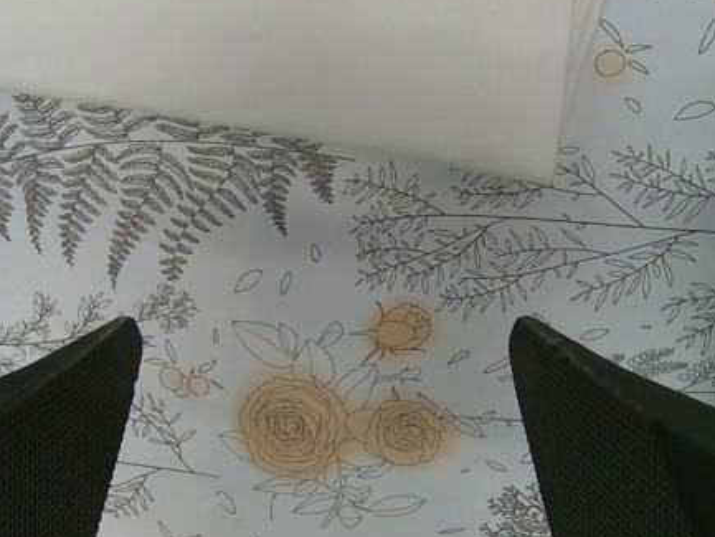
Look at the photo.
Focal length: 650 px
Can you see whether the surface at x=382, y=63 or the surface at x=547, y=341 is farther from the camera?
surface at x=382, y=63
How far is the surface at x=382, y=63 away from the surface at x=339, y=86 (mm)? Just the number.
15
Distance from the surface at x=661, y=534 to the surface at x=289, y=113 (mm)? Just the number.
161
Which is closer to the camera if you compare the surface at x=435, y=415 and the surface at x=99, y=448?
surface at x=99, y=448
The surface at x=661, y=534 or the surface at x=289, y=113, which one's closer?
surface at x=661, y=534
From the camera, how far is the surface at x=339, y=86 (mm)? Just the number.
204
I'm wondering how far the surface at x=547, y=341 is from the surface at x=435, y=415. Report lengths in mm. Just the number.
112
